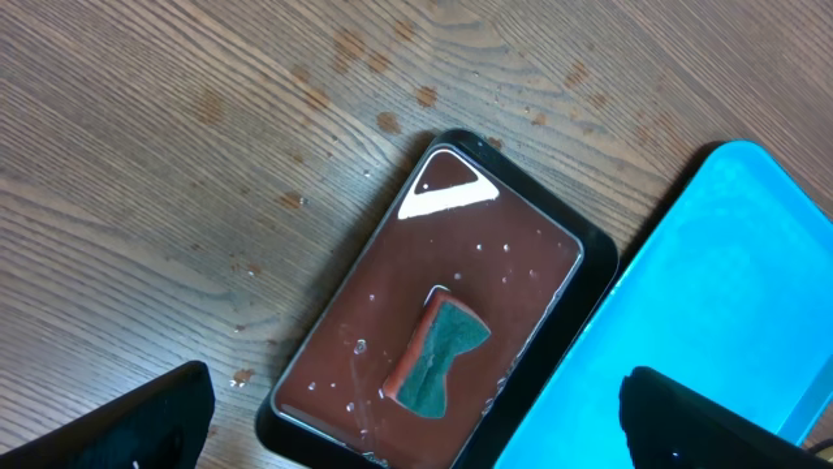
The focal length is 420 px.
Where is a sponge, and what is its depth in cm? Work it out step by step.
Position in the image: (449, 332)
Edges: (408, 410), (465, 306)
Apparent size = √((465 − 408)² + (410 − 306)²) = 119 px
Physical size ≈ 9.7 cm
Distance = focal length × physical size ÷ apparent size = 420 × 9.7 ÷ 119 = 34.2 cm
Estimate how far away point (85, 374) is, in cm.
29.9
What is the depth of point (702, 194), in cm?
40.1
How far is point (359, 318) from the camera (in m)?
0.338
